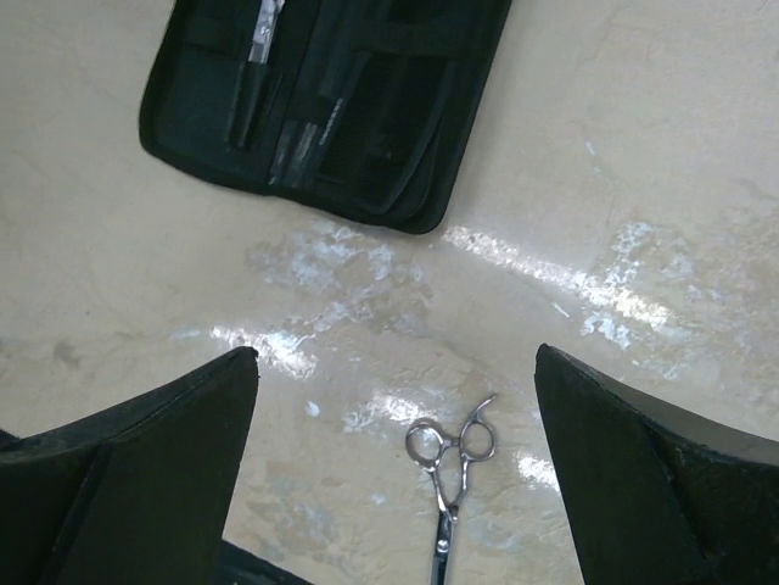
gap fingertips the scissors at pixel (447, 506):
18.9 centimetres
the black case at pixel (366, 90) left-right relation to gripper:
left
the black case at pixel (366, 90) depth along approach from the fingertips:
20.2 centimetres
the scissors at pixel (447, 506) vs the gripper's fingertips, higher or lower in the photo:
lower
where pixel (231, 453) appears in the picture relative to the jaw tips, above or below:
below
